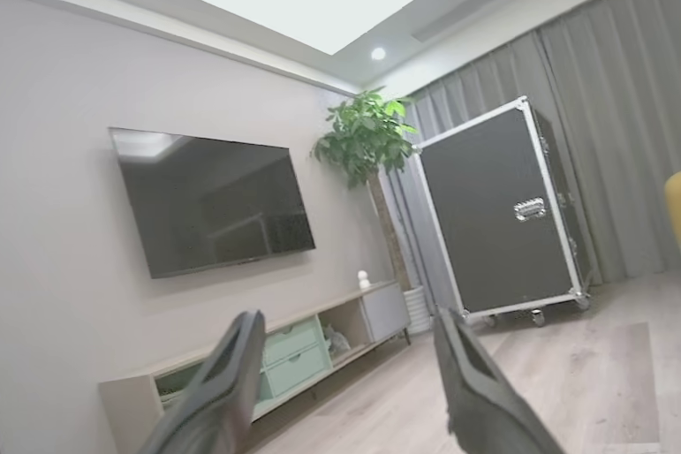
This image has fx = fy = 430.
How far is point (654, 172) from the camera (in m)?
3.049
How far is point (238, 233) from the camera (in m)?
2.417
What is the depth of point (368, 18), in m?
3.018
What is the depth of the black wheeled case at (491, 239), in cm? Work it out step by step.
Physical span: about 119.2 cm
Edge pixels: (454, 126), (516, 312)
Apparent span = sqrt((516 - 454)^2 + (312 - 126)^2) = 196 px
Distance = focal length * physical span / apparent span = 430 * 119.2 / 196 = 261.5 cm
